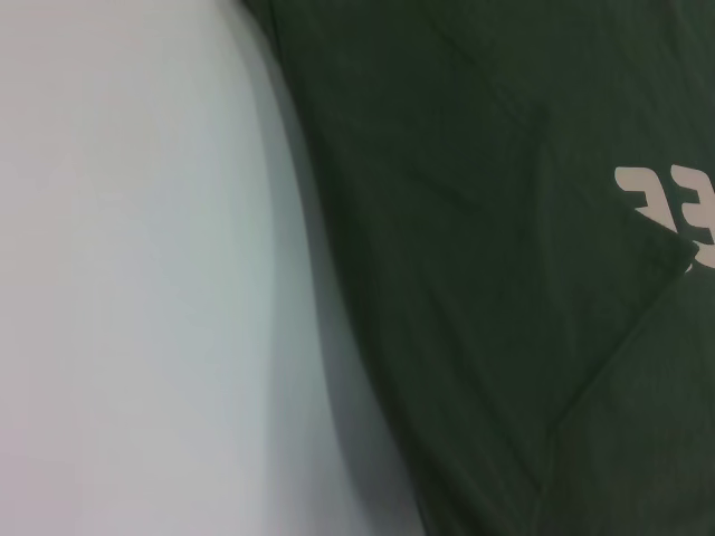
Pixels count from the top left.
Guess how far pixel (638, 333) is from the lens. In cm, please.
27.9 centimeters
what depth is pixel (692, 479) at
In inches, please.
10.6 inches
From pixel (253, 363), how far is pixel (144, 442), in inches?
1.5 inches
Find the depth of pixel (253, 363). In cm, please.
20.0 centimeters
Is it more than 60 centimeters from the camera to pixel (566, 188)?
no
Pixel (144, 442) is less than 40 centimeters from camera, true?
yes
